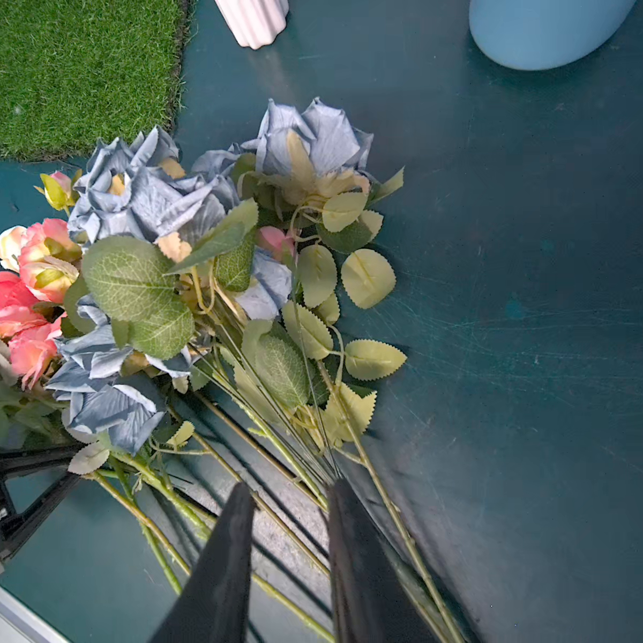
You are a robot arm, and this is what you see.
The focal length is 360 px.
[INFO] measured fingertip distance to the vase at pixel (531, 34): 30.0 centimetres
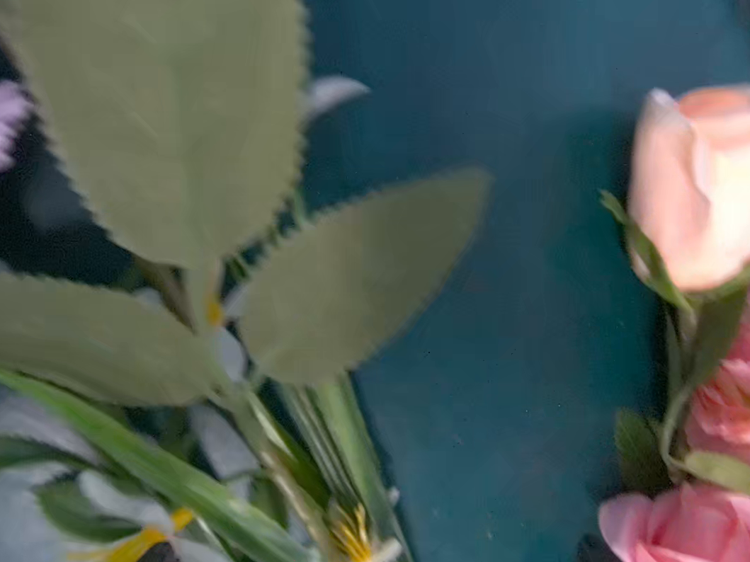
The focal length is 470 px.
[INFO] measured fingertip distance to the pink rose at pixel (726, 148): 12.3 centimetres
